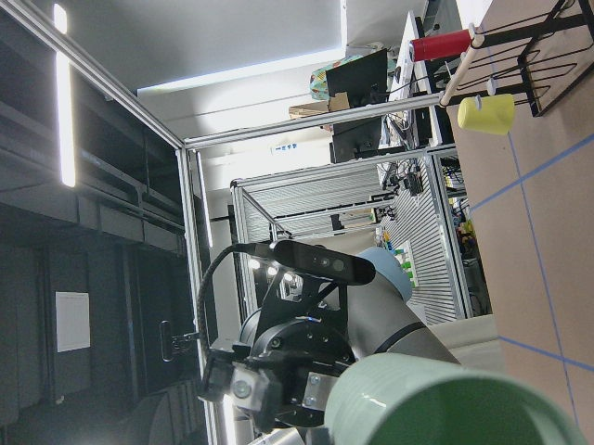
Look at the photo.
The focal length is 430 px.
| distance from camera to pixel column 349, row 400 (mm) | 192 |
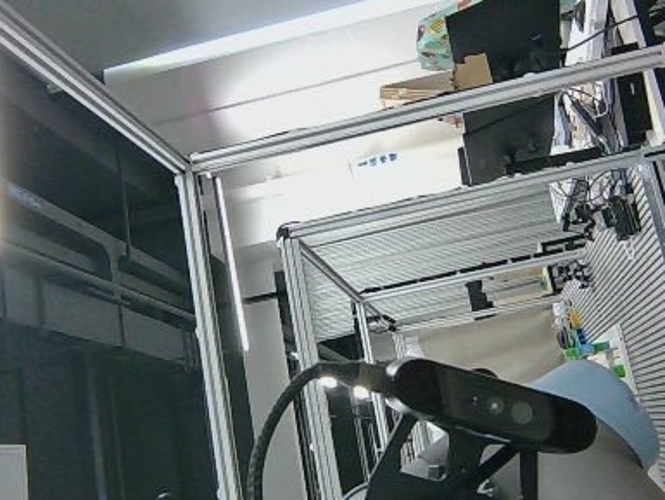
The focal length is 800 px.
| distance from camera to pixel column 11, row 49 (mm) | 1119 |
